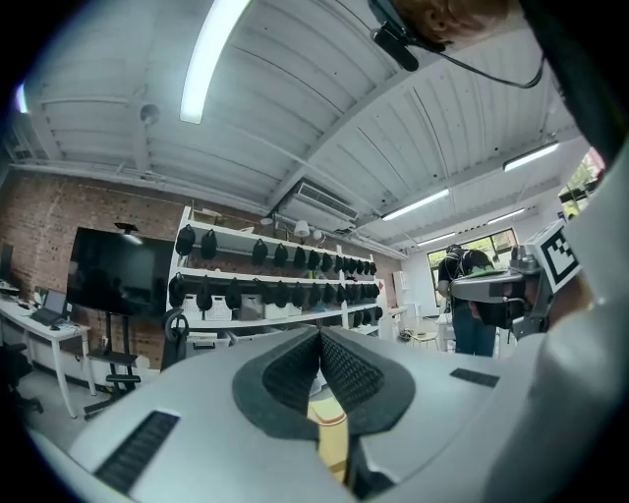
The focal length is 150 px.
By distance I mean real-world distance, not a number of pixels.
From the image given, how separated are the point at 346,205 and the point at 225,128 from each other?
79.61 inches

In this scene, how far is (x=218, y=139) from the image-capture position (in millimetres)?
1282

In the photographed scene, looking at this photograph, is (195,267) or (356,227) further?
(356,227)

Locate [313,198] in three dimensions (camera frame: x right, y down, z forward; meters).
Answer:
(-0.060, -0.797, 2.104)

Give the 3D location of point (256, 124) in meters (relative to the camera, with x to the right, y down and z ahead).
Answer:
(-0.643, -1.361, 1.211)

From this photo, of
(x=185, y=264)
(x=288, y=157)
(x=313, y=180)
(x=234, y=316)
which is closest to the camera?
(x=234, y=316)

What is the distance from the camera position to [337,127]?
4.069 feet

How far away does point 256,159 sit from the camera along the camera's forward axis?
1.67 metres

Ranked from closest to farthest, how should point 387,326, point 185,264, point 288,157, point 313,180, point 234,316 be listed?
point 234,316 → point 185,264 → point 288,157 → point 313,180 → point 387,326

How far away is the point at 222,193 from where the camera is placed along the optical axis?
72.35 inches

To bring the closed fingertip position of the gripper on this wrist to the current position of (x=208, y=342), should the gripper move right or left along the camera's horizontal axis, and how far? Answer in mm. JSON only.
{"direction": "left", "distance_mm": 845}

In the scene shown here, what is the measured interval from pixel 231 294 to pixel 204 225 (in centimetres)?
67.7

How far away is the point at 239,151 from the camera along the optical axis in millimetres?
1513

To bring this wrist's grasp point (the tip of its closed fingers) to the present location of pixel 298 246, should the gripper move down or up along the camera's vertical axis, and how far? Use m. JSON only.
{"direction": "up", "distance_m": 0.140}

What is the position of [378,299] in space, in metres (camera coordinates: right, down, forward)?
(1.217, 0.909, 2.747)

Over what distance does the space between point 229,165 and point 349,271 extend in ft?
7.70

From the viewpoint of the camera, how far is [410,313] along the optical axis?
3769 millimetres

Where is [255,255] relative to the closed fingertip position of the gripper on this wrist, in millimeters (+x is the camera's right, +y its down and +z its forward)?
(-612, -27, 1274)

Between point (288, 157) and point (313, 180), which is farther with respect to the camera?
point (313, 180)

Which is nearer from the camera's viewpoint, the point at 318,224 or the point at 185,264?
the point at 185,264

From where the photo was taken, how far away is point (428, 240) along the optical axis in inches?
157.01

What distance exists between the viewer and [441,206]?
2695 millimetres

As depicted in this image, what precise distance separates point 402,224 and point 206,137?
167.58 inches

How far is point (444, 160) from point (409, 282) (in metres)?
4.54

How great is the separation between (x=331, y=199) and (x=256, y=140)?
1.33 meters

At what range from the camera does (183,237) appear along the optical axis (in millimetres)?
967

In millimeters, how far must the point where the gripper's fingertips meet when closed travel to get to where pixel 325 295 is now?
1821
